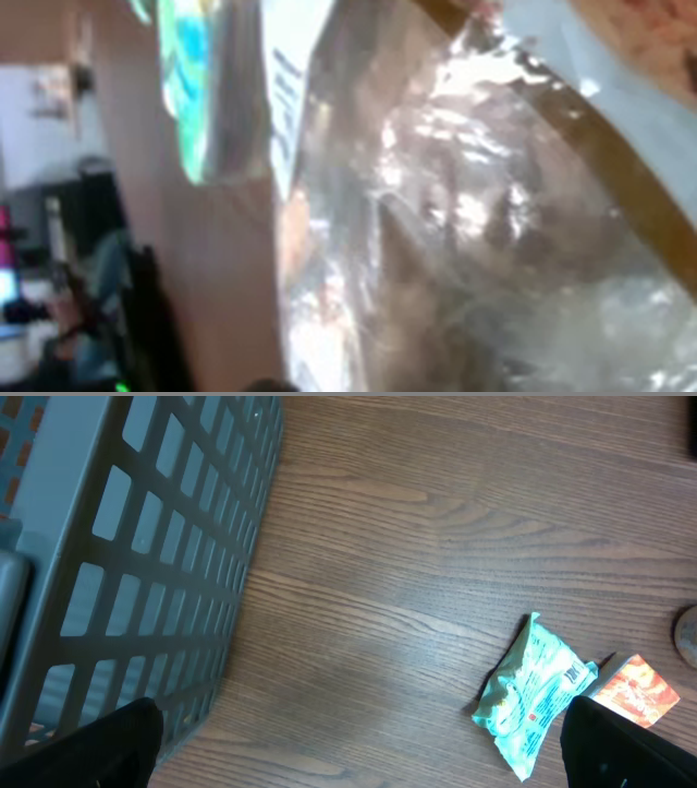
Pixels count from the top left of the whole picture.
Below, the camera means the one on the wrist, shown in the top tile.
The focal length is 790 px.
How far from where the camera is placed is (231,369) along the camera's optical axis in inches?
14.93

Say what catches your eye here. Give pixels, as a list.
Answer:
- pouch [650, 187]

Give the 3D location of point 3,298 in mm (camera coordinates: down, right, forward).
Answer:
(285, -959, 2475)

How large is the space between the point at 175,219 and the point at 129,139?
0.216 meters

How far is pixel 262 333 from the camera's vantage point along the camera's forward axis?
0.314m

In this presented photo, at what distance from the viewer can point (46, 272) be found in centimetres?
260.2

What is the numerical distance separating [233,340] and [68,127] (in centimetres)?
355.4

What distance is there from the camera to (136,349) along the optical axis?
1.736 feet

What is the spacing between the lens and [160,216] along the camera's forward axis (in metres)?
0.542

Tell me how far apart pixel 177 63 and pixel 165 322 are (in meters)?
0.347

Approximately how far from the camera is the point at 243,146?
24.8cm

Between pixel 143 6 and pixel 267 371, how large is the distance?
0.516 feet

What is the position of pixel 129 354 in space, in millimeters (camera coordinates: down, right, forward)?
(97, -132, 530)

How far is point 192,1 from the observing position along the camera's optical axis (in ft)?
0.724

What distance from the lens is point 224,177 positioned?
0.254 meters
